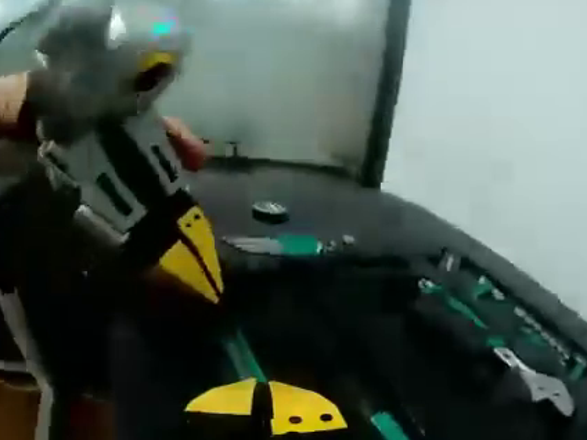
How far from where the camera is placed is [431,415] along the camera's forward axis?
123 mm

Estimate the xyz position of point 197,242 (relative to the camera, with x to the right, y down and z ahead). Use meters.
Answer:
(-0.057, 0.013, 0.167)

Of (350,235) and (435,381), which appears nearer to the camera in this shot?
(435,381)

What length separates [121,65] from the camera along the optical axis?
3.76 inches

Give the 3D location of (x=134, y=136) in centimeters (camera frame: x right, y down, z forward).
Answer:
(-8.9, -5.0, 14.5)

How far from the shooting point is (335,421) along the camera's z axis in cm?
7.2

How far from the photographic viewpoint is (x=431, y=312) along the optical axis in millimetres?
225

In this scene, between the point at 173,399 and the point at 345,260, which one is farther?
the point at 345,260

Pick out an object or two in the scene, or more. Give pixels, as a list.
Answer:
- wrench (536, 385)

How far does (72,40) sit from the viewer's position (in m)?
0.077

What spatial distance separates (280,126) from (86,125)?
0.704 meters

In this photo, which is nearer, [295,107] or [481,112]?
[481,112]

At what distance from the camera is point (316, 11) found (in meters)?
0.671

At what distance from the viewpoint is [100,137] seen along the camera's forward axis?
12.5 centimetres

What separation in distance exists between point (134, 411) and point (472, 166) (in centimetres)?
76.1

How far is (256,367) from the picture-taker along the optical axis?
0.477 feet

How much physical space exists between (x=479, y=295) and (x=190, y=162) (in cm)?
31.1

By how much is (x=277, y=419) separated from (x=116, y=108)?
14.9 cm
